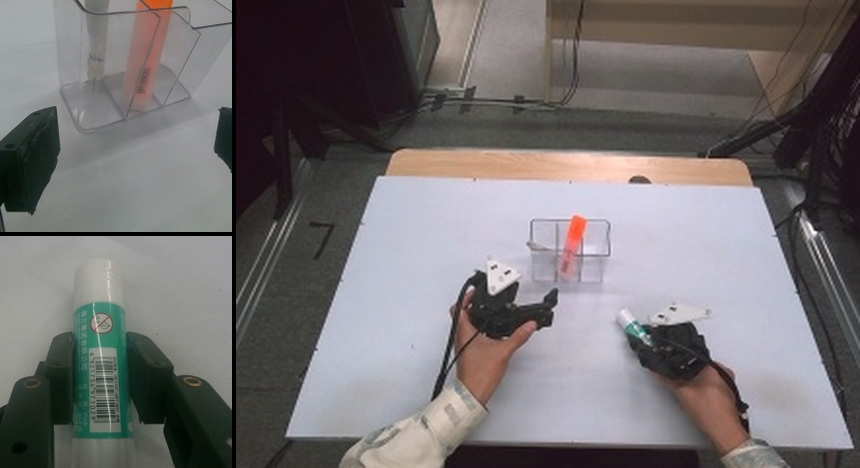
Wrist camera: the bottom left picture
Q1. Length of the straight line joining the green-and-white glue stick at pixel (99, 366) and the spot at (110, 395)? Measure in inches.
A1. 0.4

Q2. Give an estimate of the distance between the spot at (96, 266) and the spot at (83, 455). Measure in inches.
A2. 3.1

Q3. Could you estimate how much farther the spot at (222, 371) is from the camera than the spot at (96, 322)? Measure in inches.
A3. 1.3

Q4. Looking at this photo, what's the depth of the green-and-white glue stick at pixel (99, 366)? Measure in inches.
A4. 3.2

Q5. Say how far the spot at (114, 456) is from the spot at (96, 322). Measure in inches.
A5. 2.0

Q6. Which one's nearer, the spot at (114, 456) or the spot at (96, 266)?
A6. spot at (114, 456)

